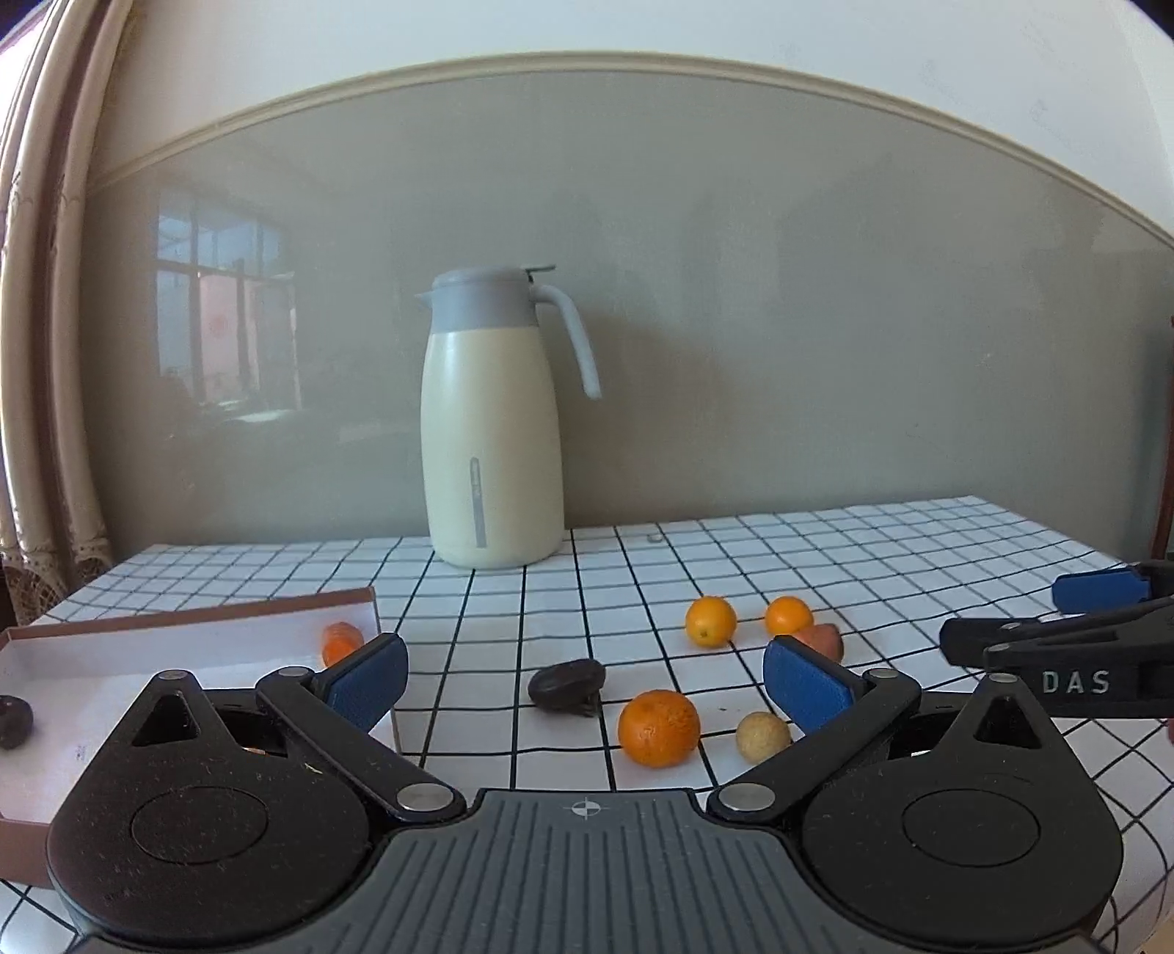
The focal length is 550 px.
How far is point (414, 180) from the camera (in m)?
0.520
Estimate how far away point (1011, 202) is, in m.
0.557
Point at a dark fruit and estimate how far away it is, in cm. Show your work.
Position in the image: (569, 687)
Opposite edges: (530, 680), (600, 689)
Span in pixels = √((600 - 530)² + (689 - 680)²) = 71 px
Physical span ≈ 3.8 cm
Distance from the camera = focal length · physical span / span in pixels = 550 · 3.8 / 71 = 29.4 cm
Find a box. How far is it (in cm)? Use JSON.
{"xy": [210, 641], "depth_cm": 30.6}
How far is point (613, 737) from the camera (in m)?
0.268
